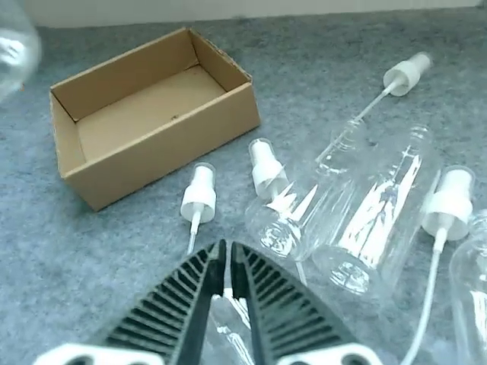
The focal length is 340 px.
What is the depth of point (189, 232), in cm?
23.3
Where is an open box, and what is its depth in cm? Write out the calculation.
Position in the image: (160, 152)
Opposite edges: (57, 157), (237, 63)
Size in the image = √((237 - 57)² + (157 - 63)²) = 203 px
Actual size ≈ 15.7 cm
Depth = focal length · actual size / size in the image = 340 · 15.7 / 203 = 26.3 cm
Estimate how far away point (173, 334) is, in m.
0.083
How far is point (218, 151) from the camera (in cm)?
28.2
